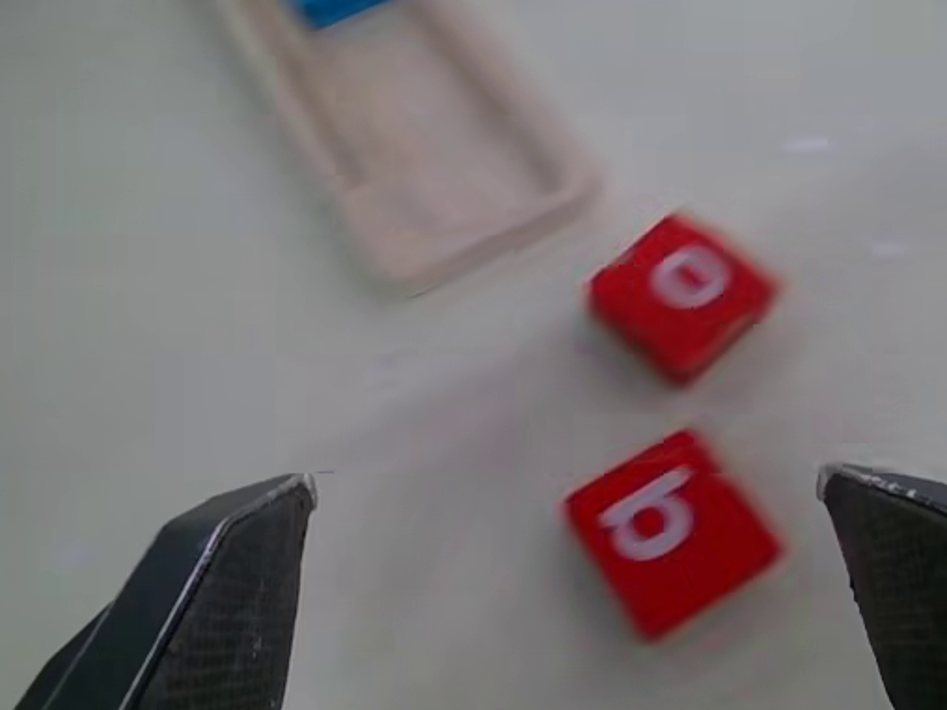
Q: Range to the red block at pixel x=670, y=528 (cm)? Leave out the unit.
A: 13.4
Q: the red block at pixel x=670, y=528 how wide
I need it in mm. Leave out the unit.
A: 29
